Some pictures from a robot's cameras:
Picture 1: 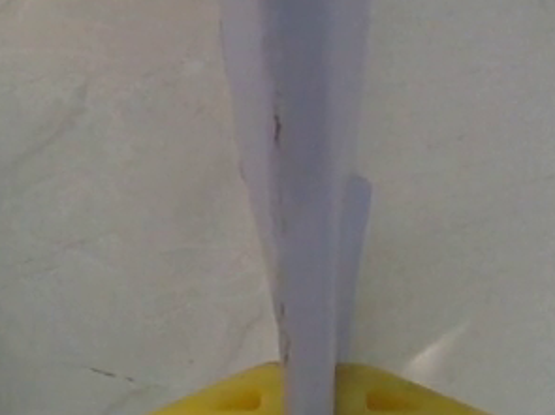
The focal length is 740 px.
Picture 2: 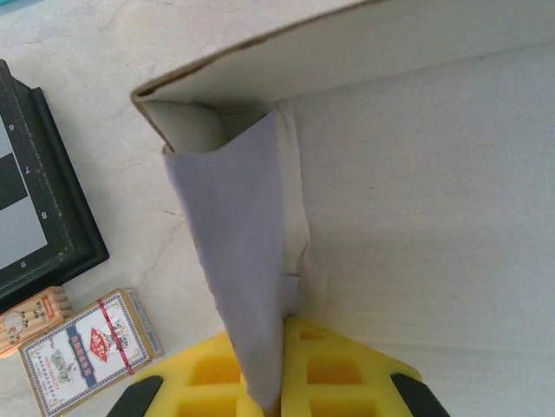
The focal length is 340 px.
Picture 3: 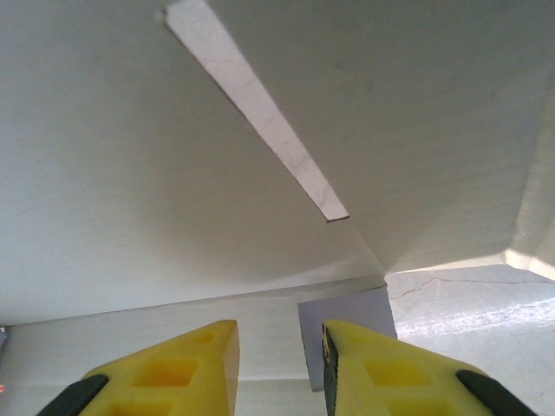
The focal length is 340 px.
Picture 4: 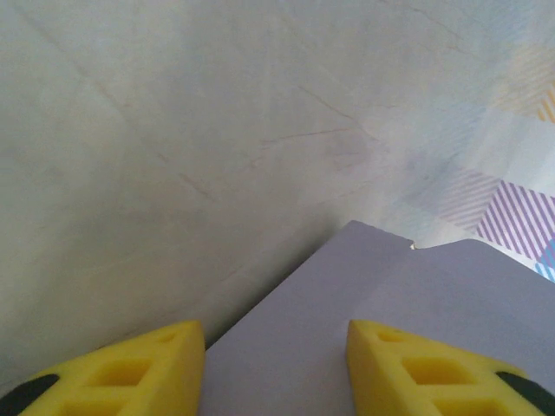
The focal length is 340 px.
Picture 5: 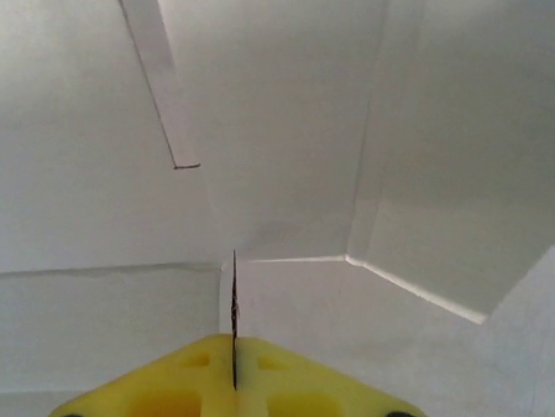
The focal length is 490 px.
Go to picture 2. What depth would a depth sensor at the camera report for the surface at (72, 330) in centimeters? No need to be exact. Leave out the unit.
25
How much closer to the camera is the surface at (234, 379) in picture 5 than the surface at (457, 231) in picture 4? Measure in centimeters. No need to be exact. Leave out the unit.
28
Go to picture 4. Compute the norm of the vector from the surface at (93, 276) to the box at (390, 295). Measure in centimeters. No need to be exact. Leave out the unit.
9
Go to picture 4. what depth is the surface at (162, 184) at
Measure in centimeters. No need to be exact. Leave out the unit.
8
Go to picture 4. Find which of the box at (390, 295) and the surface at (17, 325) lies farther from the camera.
box at (390, 295)
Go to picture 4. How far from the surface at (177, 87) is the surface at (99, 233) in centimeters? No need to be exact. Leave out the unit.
3
